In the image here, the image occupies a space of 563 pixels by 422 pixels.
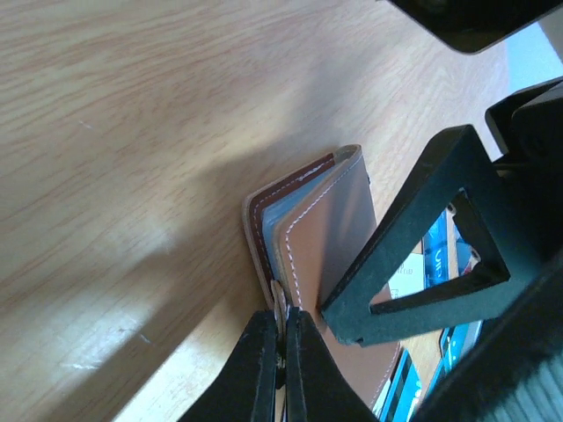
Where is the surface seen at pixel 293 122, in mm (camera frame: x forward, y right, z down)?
(132, 6, -33)

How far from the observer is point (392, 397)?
0.672 ft

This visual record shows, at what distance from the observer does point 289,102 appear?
0.426 ft

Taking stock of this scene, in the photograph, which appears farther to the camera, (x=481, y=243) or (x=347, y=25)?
(x=347, y=25)

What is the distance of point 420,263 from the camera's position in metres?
0.233

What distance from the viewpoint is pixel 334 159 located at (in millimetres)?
150

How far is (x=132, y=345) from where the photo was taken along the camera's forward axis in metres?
0.087

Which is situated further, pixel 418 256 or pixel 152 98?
pixel 418 256

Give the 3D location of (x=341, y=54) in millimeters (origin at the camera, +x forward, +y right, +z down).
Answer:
(156, 29, -70)

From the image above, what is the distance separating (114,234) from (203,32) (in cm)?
6.3

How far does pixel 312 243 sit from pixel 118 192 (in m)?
0.059

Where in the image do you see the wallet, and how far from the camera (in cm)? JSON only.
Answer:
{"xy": [325, 229], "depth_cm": 11.9}

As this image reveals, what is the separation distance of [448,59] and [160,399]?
29.9 centimetres

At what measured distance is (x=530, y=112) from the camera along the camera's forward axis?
0.089 metres

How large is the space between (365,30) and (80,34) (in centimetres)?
13.9

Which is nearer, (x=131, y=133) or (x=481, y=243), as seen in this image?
(x=131, y=133)

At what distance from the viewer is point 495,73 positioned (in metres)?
0.409

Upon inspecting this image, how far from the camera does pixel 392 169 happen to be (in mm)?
199
